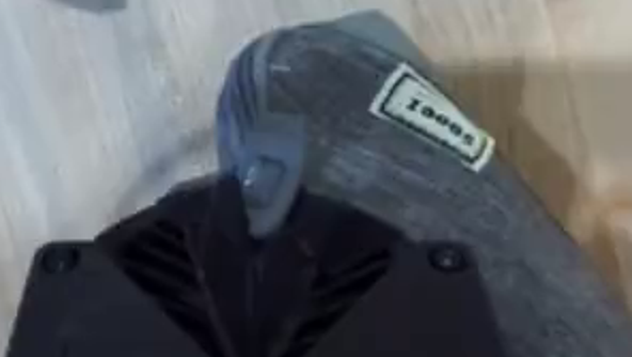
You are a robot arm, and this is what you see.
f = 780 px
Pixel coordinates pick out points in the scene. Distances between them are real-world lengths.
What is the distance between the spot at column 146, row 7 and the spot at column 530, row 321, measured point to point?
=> roughly 18.0 centimeters
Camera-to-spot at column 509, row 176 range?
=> Estimated at 21.8 centimeters.
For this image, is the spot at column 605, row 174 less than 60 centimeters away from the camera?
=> Yes.
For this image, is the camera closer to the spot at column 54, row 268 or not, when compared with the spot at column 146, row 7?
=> Yes.
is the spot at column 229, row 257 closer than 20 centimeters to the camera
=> Yes.
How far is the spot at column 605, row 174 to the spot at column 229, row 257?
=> ~15.8 centimeters
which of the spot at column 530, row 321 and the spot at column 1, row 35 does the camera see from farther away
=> the spot at column 1, row 35
